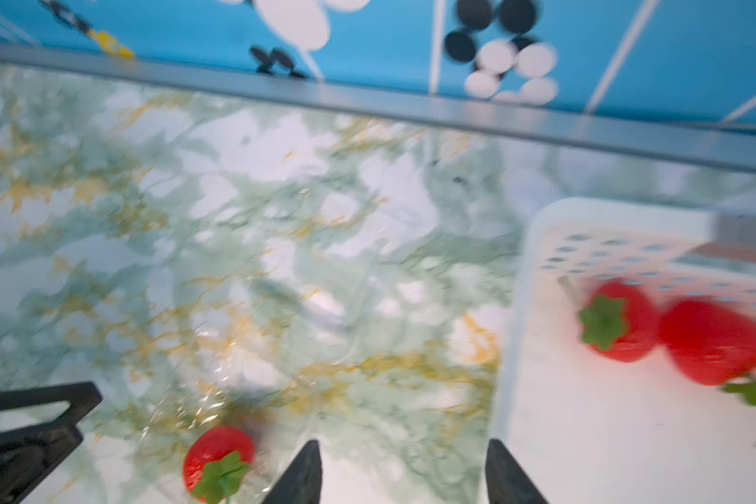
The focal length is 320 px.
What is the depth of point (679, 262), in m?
0.144
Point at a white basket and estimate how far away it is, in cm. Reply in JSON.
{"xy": [630, 444], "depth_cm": 17.9}
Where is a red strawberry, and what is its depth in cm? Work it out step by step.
Pixel: (618, 317)
Opposite edges: (598, 352), (643, 294)
Size in the image = √((643 - 598)² + (352 - 294)²) = 73 px
Physical size ≈ 3.8 cm
Distance = focal length × physical size / size in the image = 320 × 3.8 / 73 = 16.7 cm
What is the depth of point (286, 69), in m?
0.277
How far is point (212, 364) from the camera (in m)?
0.230
